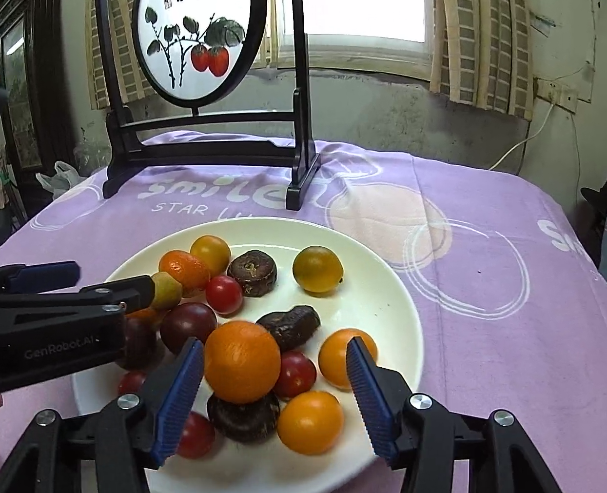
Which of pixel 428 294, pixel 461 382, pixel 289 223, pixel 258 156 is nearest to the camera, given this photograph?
pixel 461 382

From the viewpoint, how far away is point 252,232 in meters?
0.297

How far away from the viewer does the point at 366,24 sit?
0.813 m

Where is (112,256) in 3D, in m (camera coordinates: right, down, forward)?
(-0.226, 0.009, 0.305)

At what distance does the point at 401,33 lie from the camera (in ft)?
2.635

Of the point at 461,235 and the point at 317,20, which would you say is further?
the point at 317,20

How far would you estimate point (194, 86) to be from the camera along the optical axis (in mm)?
385

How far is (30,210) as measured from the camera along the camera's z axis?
1257mm

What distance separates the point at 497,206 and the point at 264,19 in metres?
0.393

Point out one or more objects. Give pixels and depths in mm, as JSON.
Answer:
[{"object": "mandarin", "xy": [243, 362], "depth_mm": 138}, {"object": "white plate", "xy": [409, 320], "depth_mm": 202}]

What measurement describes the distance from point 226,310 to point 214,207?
0.184m

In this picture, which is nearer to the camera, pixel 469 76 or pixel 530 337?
pixel 530 337

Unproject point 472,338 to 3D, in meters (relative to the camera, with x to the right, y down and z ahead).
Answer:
(0.142, 0.073, 0.213)

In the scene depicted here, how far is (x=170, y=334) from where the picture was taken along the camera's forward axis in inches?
7.16

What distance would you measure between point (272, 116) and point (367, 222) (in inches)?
7.79

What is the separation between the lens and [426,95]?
2.783 feet

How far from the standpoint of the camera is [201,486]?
0.115 metres

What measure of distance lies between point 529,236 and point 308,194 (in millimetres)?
314
